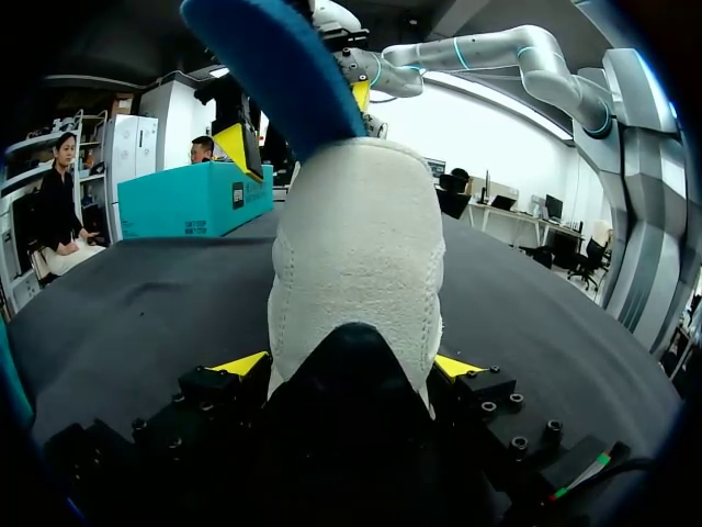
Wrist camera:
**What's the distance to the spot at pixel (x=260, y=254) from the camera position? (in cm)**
31.1 cm

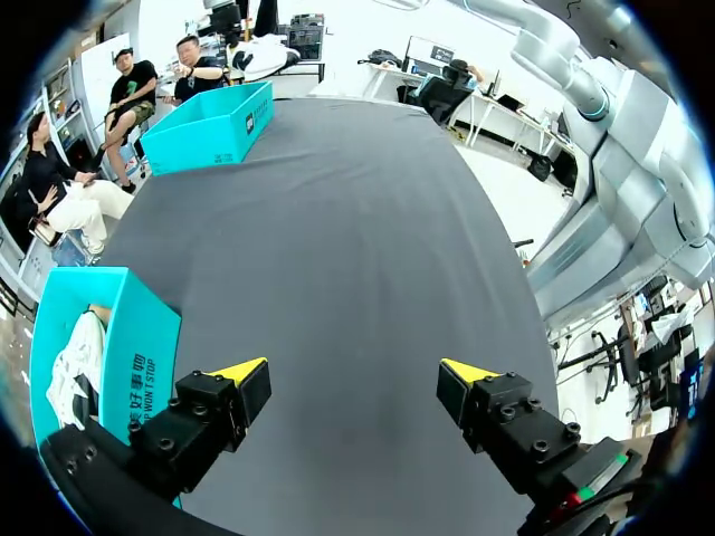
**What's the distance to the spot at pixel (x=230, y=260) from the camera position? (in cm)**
34.9 cm

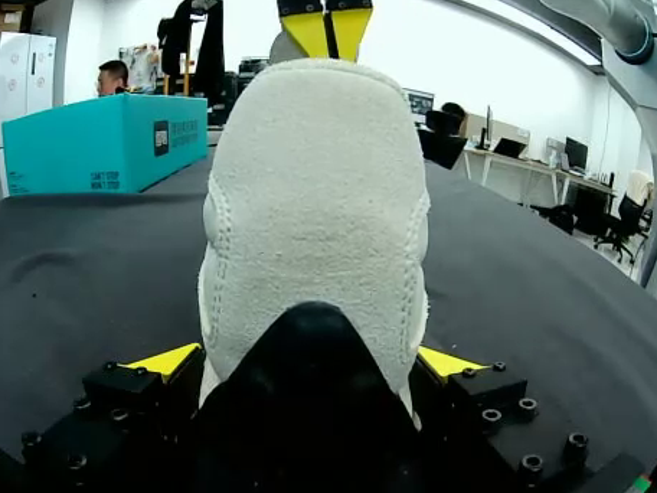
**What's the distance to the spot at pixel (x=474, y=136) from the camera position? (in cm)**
300.7 cm

